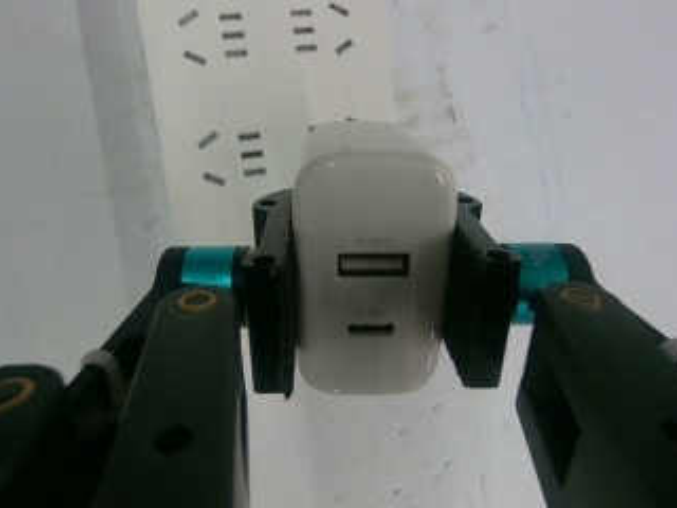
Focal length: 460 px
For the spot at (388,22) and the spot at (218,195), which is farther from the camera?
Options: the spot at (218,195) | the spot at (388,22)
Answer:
the spot at (388,22)
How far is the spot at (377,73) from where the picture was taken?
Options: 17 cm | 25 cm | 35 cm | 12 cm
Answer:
17 cm
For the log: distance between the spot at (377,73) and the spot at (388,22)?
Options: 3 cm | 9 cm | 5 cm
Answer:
5 cm
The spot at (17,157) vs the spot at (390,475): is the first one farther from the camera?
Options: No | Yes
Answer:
No
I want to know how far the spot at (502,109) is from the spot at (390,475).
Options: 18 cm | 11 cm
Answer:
18 cm
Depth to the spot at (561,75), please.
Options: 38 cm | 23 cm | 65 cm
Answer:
23 cm
